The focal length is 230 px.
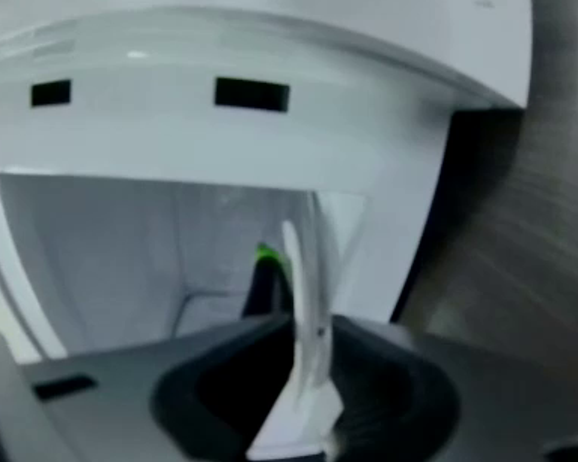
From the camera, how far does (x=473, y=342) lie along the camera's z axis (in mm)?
79

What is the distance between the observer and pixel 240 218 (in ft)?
1.21

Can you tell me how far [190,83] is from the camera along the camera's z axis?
61mm

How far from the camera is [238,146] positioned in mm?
73

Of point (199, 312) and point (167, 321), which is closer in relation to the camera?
point (167, 321)

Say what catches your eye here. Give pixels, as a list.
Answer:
- eggplant (268, 283)
- thin white strip (300, 339)

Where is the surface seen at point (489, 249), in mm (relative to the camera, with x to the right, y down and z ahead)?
(83, 9, 74)

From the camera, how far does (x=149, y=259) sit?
286 millimetres

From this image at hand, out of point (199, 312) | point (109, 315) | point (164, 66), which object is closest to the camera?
point (164, 66)

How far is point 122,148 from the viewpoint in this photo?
0.07m

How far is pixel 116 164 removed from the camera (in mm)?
69

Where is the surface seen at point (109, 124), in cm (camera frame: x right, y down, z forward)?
(-6.3, -3.5, 6.3)

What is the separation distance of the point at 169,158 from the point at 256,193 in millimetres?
280

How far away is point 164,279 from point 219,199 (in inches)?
5.89

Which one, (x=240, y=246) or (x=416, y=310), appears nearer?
(x=416, y=310)

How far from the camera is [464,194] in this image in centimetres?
8.7

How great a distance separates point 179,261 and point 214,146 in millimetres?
355

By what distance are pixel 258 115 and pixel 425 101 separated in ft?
0.21
